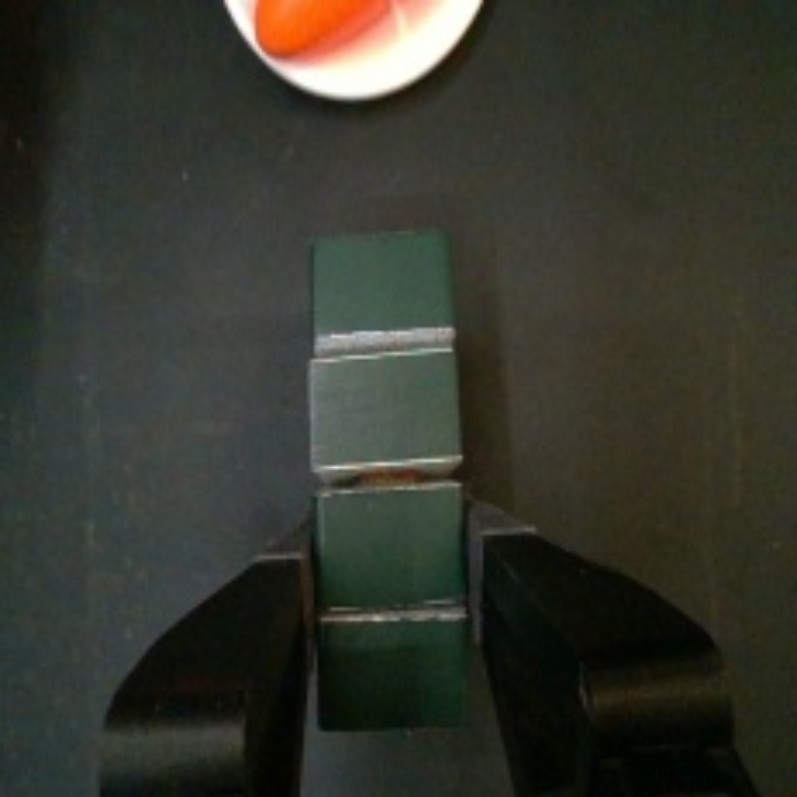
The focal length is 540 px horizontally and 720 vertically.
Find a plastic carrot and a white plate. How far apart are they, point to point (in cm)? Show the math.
Plastic carrot: at (284, 29), depth ≈ 17.2 cm
White plate: at (415, 39), depth ≈ 18.2 cm
Difference across the image ≈ 4.3 cm
Depth difference = 18.2 - 17.2 = 1.0 cm
Straight-line distance = √(difference across the image² + depth difference²) = √(4.3² + 1.0²) = 4.4 cm
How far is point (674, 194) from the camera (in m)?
0.185
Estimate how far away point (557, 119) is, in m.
0.187
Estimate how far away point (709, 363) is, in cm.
18.5
